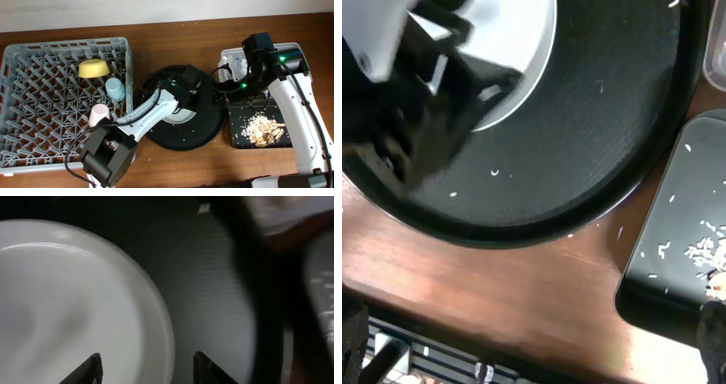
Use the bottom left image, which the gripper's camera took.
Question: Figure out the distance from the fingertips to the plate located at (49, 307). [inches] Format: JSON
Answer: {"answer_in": 3.6}

